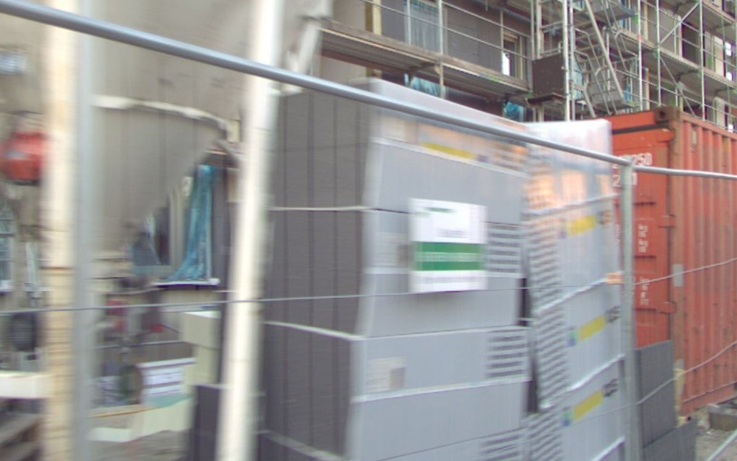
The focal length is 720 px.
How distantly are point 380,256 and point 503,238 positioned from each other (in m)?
0.77

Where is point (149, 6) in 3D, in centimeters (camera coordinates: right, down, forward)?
(-41, -40, 132)

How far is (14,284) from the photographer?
8.19 meters

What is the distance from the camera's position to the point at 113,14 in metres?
1.36

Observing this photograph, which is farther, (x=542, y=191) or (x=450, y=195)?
(x=542, y=191)

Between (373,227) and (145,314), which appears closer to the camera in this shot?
(373,227)

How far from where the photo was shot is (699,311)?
21.6 feet

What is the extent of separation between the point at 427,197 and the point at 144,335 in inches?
71.8

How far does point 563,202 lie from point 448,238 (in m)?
1.03

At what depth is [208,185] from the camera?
4.87ft

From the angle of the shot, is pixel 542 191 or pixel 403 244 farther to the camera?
pixel 542 191

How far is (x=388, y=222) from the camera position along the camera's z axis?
92.3 inches

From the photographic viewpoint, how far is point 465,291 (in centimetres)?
273

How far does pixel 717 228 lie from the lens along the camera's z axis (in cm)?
702

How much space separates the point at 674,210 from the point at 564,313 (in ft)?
11.4

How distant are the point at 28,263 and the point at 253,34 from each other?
7.94 meters

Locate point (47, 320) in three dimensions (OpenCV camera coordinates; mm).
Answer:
(-1304, 353, 2777)

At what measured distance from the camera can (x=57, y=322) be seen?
2884mm

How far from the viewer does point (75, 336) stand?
327cm

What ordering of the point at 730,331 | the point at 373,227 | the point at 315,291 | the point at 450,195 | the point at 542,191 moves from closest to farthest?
the point at 373,227
the point at 315,291
the point at 450,195
the point at 542,191
the point at 730,331

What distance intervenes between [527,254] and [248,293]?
4.00ft

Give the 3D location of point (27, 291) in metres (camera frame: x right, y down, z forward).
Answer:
(-4.23, 0.72, 8.47)

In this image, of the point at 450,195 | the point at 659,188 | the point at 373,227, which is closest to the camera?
the point at 373,227
